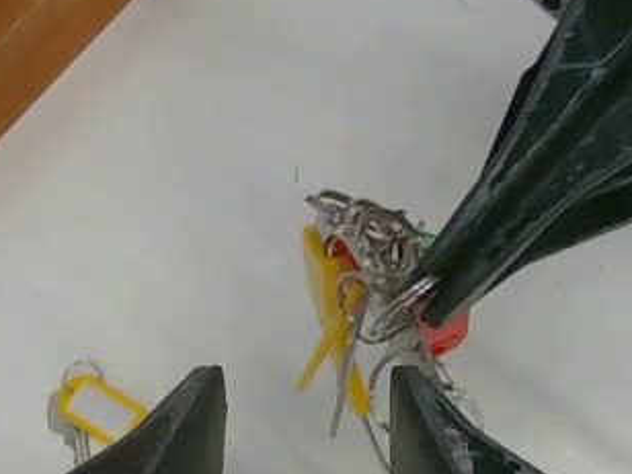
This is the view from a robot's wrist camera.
the spot at pixel 72,46-the spot at pixel 83,415 closer to camera = The spot at pixel 83,415.
the spot at pixel 64,380 z-depth = 36.5 cm.
camera-to-spot at pixel 31,216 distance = 40.5 cm.
